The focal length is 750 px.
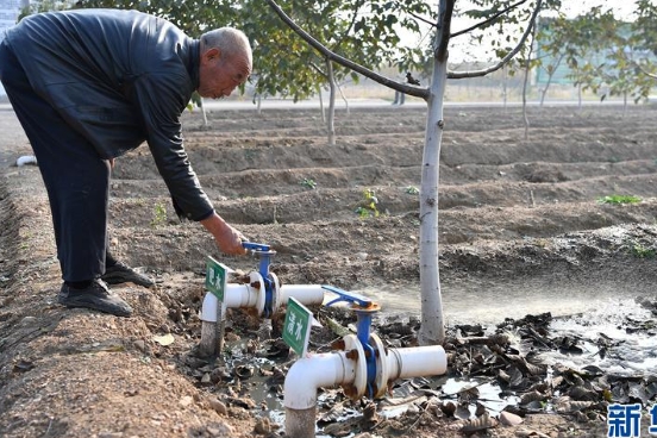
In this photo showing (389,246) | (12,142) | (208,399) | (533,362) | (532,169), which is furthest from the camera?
(12,142)

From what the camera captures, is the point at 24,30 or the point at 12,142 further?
the point at 12,142

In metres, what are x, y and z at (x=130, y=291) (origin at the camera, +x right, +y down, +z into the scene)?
(-1.18, 0.43, 4.49)

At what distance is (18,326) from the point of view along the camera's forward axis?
4031 mm

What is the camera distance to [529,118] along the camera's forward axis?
24492mm

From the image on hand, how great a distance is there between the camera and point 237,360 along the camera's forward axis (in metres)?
4.07

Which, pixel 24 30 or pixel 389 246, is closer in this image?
pixel 24 30

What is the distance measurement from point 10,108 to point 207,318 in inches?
797

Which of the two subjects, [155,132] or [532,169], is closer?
[155,132]

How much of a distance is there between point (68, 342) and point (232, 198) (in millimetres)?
5763

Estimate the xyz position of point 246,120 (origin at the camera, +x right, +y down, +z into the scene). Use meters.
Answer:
(-2.19, -2.63, 20.01)

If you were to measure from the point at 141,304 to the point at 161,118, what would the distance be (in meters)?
1.29

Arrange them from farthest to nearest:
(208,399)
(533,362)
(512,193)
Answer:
(512,193)
(533,362)
(208,399)

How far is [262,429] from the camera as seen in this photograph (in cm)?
295

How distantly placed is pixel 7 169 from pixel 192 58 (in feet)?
24.1

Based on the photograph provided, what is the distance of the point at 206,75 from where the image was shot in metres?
3.66

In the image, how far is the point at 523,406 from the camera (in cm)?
348

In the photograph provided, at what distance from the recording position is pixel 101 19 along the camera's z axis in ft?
12.3

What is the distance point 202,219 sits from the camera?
367cm

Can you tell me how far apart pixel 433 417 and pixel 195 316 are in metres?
1.94

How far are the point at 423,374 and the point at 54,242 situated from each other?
3.75 meters

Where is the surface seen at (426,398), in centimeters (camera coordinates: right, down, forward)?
(47, 86, 359)

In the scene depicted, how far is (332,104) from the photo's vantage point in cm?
1224
